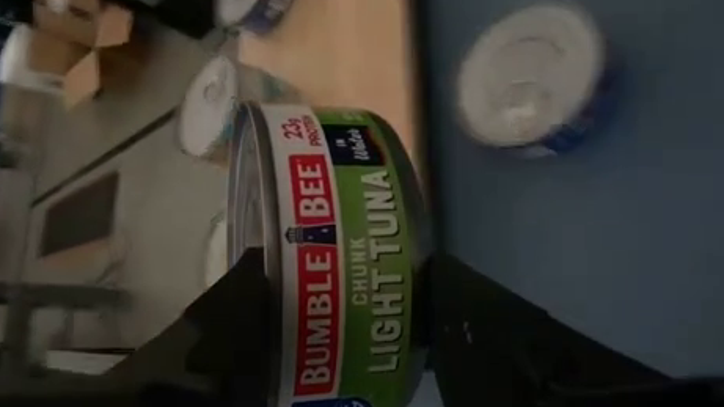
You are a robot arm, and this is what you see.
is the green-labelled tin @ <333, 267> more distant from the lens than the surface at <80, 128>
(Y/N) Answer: N
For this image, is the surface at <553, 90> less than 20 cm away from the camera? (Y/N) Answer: N
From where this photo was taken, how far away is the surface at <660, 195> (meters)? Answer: 0.261
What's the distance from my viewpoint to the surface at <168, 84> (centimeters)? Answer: 261.1
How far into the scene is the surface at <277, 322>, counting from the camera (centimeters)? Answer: 9.0
